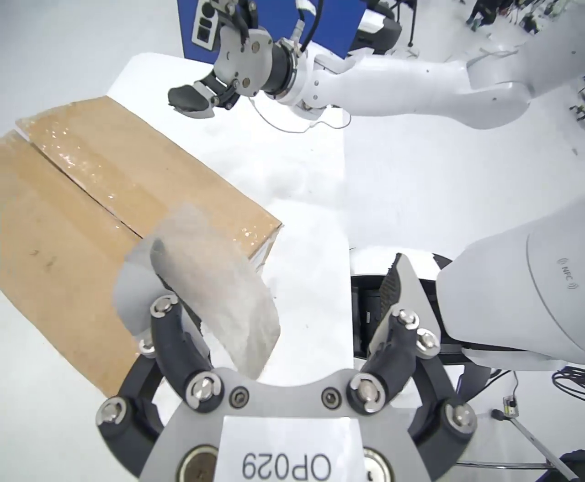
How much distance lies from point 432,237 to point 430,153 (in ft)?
2.601

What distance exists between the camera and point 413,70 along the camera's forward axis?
300 mm

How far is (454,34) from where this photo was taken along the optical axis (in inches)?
115.03

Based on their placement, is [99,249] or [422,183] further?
[422,183]

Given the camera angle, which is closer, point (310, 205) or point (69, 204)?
point (69, 204)

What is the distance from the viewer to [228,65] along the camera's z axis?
0.815ft

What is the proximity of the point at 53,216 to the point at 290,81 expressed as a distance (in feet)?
1.078

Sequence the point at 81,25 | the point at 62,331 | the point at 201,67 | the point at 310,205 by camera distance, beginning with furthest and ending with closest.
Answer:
the point at 81,25 → the point at 201,67 → the point at 310,205 → the point at 62,331

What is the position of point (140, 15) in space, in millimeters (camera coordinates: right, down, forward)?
(-1156, -1861, 1583)

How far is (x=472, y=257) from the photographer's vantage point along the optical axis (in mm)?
380

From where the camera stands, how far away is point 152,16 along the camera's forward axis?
1.606 meters

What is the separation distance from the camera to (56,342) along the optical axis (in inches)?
7.43

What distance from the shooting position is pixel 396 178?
154.6 cm

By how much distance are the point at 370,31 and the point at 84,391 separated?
106.52 inches

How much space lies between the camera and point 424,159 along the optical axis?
1.683 meters

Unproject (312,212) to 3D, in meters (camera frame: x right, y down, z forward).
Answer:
(0.065, -0.071, 0.486)

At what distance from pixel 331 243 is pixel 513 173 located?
8.319 feet

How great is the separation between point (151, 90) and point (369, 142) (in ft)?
5.085

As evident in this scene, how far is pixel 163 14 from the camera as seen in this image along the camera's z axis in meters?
1.645

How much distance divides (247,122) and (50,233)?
46.9 cm

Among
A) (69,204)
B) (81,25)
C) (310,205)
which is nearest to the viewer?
(69,204)

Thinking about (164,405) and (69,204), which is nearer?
(69,204)

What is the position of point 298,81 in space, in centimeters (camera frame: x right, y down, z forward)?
(2.1, -22.4, 29.3)
